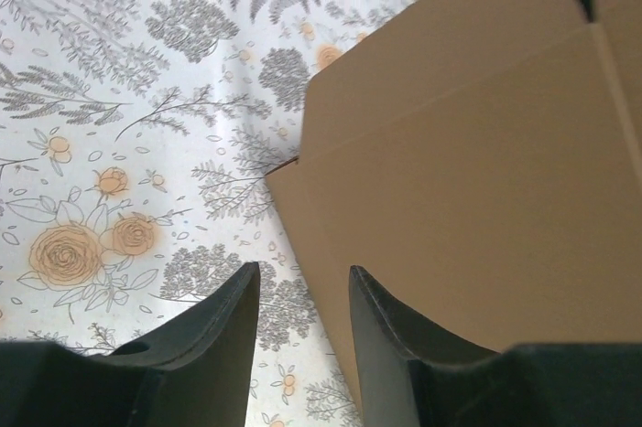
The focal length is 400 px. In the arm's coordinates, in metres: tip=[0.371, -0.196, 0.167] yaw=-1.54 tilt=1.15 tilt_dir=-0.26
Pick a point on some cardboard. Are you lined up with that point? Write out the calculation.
Cardboard: pixel (492, 177)
Spot straight below the gripper: (184, 284)
Error right in the picture: about 0.082 m
Error up in the picture: about 0.045 m
Picture right, in the arm's axes = (cos(yaw), sin(yaw)) = (cos(-1.54), sin(-1.54)) = (0.031, -1.000)
Picture up, in the arm's axes = (-sin(yaw), cos(yaw)) = (1.000, 0.031)
Move = error right * picture right + error up * picture up = 0.082 * (0.031, -1.000) + 0.045 * (1.000, 0.031) = (0.048, -0.081) m
Goal = tip + move = (0.371, -0.196) + (0.048, -0.081) = (0.419, -0.277) m
Distance to move = sqrt(0.048^2 + (-0.081)^2) = 0.094 m
Lined up (within 0.02 m)? 0.094 >= 0.02, so no
